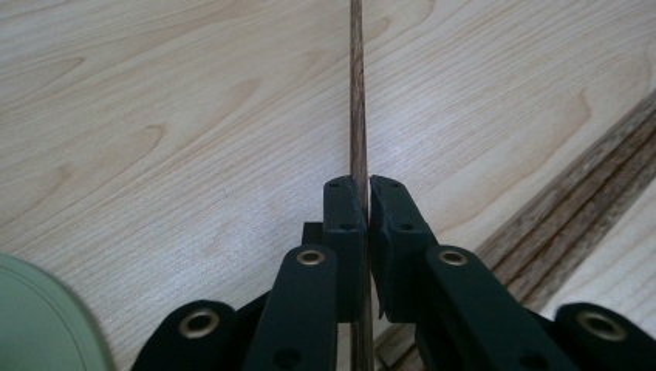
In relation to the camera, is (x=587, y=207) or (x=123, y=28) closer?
(x=587, y=207)

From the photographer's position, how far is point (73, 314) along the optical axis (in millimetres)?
114

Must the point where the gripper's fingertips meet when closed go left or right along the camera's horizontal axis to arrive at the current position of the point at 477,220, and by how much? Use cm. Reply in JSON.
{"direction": "right", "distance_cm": 5.1}

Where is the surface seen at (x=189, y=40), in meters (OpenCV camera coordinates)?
(-0.074, -0.078, 0.178)

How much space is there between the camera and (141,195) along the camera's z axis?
0.138 m

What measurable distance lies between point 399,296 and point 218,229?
0.083 meters

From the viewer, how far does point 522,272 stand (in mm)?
122

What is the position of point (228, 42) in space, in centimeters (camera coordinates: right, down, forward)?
(-5.3, -7.7, 17.8)

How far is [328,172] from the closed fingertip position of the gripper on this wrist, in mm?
36

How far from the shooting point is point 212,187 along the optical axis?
14.1cm

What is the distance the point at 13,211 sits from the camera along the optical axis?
134 millimetres

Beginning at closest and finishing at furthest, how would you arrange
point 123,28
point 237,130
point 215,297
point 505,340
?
point 505,340, point 215,297, point 237,130, point 123,28

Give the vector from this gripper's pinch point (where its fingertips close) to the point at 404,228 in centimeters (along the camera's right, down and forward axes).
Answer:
(0.8, 0.2, -3.5)

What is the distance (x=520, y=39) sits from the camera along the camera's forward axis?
184 mm

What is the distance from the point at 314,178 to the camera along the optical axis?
0.471 feet

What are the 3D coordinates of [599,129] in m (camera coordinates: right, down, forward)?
(0.129, -0.027, 0.158)

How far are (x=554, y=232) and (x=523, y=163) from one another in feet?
0.113

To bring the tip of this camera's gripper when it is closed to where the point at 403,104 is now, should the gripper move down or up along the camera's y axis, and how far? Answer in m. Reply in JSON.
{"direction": "up", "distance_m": 0.047}

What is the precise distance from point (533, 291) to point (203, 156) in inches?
5.52

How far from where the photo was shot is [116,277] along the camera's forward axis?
0.124 meters

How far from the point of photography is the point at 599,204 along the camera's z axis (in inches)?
5.30

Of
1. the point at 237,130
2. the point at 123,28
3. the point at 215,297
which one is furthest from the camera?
the point at 123,28

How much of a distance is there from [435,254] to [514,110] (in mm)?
125

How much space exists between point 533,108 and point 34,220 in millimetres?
225

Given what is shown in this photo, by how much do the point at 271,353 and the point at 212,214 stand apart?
9.7 centimetres

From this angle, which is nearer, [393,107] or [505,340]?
[505,340]
